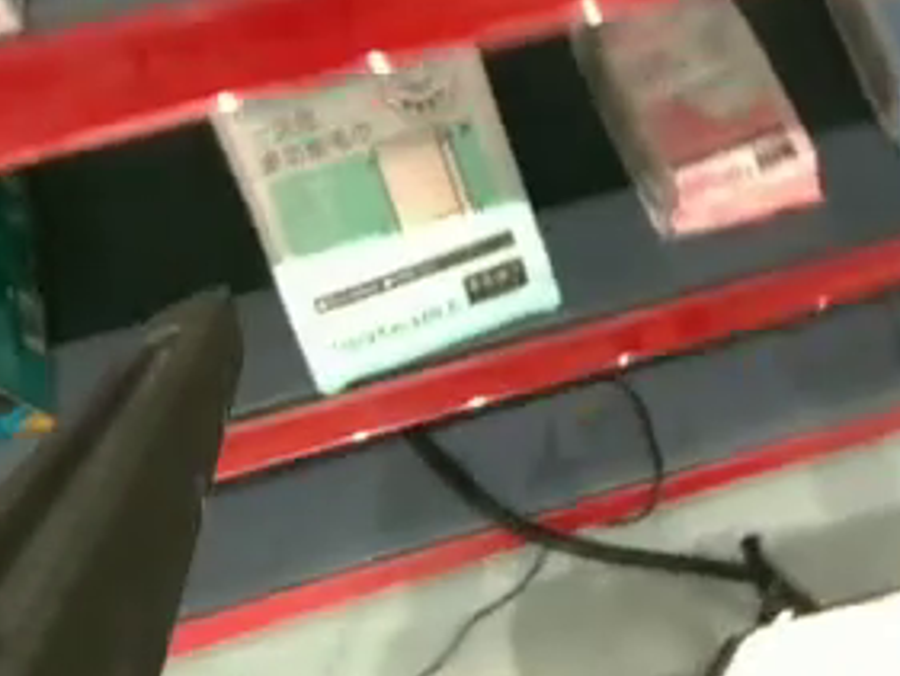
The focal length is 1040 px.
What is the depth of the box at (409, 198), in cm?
69.9
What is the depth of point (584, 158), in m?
0.790
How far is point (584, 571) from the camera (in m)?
1.197
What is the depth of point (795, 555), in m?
1.229
